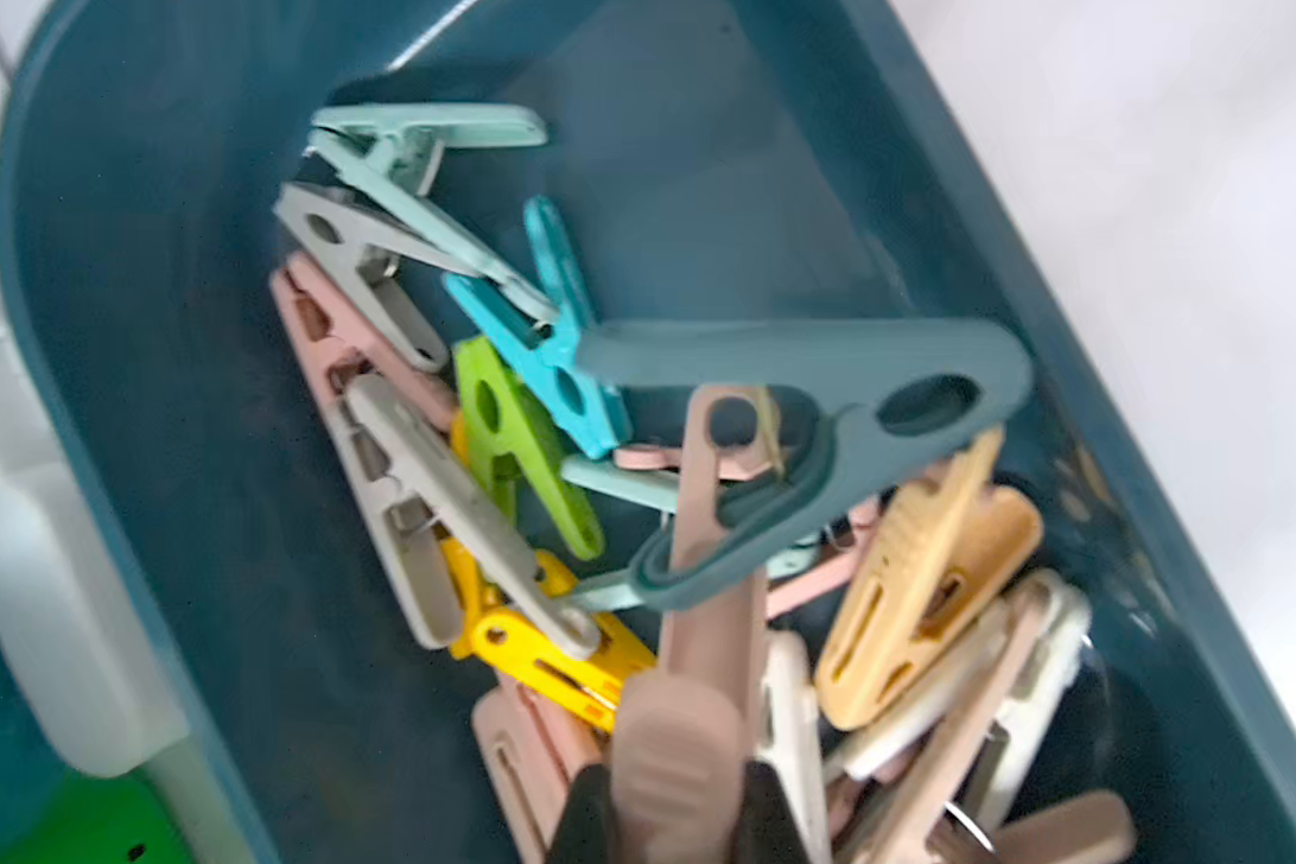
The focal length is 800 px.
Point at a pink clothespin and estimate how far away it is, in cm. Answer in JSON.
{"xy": [336, 341], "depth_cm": 19.0}
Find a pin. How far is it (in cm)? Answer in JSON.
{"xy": [953, 538], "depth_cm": 14.2}
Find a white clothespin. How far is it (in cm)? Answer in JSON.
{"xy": [415, 489], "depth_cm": 17.7}
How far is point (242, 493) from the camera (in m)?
0.18
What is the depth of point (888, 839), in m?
0.16
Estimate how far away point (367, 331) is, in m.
0.19
